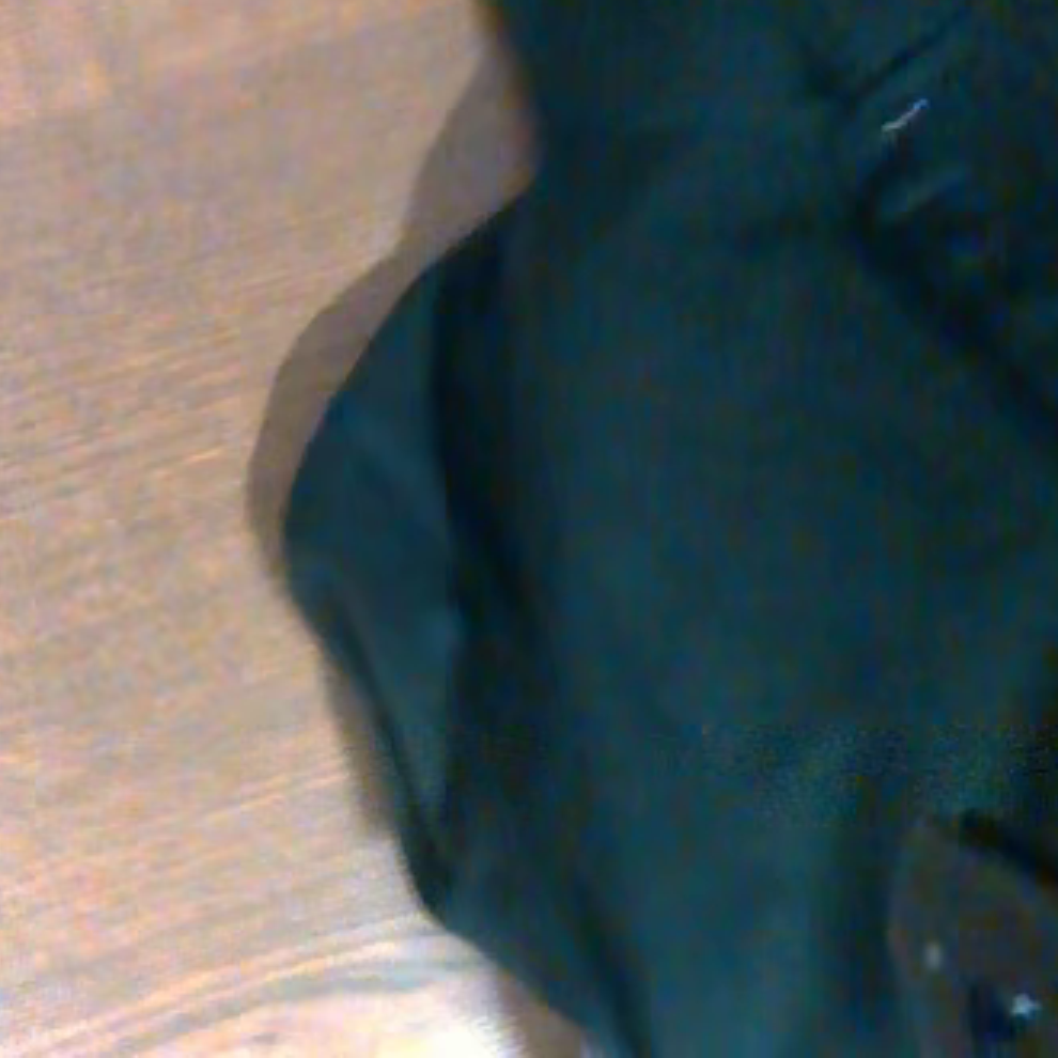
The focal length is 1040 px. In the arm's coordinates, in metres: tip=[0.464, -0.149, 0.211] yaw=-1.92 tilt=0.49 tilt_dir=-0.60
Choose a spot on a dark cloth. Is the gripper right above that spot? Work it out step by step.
Dark cloth: pixel (848, 517)
Where the gripper would land: (349, 633)
Offset right in the picture: about 0.117 m
Offset up in the picture: about 0.032 m
Picture right, in the arm's axes = (cos(yaw), sin(yaw)) = (cos(-1.92), sin(-1.92)) = (-0.342, -0.940)
Picture up, in the arm's axes = (-sin(yaw), cos(yaw)) = (0.940, -0.342)
Move = offset right * picture right + offset up * picture up = 0.117 * (-0.342, -0.940) + 0.032 * (0.940, -0.342) = (-0.010, -0.121) m
New position = tip + move = (0.464, -0.149) + (-0.010, -0.121) = (0.454, -0.270) m
Distance to move = sqrt((-0.010)^2 + (-0.121)^2) = 0.121 m
Lined up (within 0.02 m)? 0.121 >= 0.02, so no
